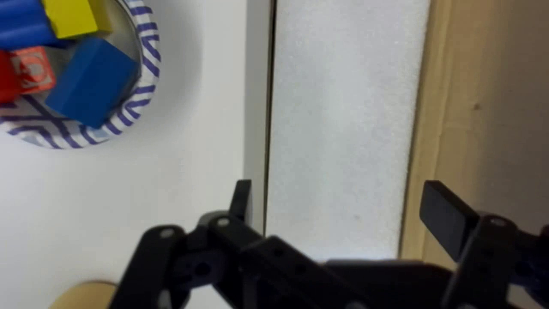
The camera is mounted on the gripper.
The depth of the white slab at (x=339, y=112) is 11 inches.
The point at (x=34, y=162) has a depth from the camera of 11 inches.
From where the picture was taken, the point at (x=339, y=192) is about 12 inches away.
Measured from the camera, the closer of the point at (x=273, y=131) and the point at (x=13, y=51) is the point at (x=13, y=51).
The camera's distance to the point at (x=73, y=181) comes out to 11 inches.
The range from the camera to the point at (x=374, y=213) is 12 inches.
